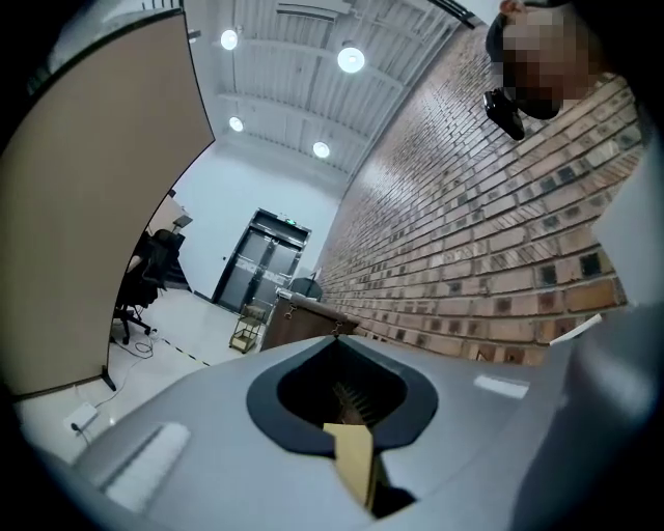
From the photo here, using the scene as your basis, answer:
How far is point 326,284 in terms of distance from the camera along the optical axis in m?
2.276

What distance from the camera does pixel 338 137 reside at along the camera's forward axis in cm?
402.4

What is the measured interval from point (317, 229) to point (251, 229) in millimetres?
2021

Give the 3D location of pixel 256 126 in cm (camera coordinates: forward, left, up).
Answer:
(407.0, 260.8, 473.4)

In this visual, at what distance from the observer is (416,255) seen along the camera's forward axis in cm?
69.4

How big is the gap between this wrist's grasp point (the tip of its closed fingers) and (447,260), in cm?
58.3

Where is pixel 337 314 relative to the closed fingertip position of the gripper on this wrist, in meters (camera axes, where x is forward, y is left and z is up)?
(0.606, -0.017, -0.193)

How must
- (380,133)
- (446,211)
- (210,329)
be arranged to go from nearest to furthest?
(446,211) → (210,329) → (380,133)

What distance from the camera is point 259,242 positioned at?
433.9 centimetres

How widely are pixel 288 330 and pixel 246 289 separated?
4.001 metres

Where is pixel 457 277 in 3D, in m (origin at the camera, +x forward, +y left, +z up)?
(0.444, -0.418, -0.050)

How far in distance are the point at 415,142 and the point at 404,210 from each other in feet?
2.712

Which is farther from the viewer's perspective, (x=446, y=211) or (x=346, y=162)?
(x=346, y=162)

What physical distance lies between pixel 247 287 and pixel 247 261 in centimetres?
73.6

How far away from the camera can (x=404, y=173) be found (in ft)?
3.800

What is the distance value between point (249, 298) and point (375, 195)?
3991 mm

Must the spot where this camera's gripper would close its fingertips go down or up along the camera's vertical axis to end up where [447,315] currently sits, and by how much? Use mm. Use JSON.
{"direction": "down", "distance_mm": 118}

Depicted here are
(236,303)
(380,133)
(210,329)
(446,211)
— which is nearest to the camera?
(446,211)

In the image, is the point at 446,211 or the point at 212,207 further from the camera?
the point at 212,207

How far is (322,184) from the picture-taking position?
5108 millimetres

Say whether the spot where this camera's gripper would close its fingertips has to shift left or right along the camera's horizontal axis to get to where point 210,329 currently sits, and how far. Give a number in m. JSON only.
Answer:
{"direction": "left", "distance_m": 2.095}

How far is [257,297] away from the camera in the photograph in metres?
4.048

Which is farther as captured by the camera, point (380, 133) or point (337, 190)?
point (337, 190)

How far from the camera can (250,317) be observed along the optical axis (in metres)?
2.316

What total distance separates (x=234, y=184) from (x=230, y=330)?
14.127 ft

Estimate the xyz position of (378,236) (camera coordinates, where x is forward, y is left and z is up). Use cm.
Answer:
(121.0, -36.5, 20.5)

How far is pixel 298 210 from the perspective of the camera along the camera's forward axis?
4757mm
